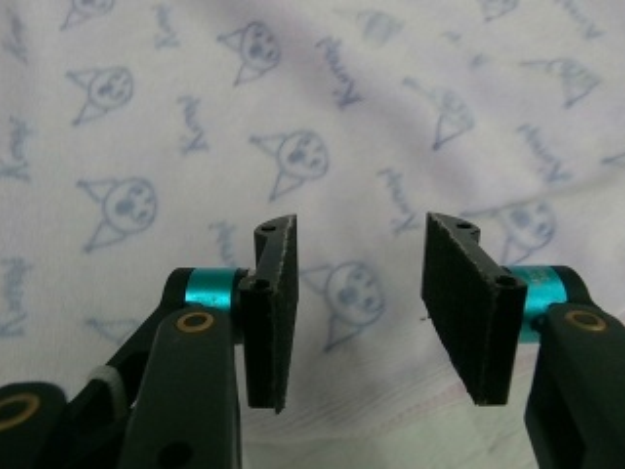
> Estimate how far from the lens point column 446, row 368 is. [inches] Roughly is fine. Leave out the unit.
5
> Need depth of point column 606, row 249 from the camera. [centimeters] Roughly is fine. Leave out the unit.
14
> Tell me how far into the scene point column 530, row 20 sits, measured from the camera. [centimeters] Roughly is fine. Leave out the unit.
18
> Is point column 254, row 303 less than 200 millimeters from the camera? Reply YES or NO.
YES.
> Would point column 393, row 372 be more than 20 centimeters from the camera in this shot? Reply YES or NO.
NO.
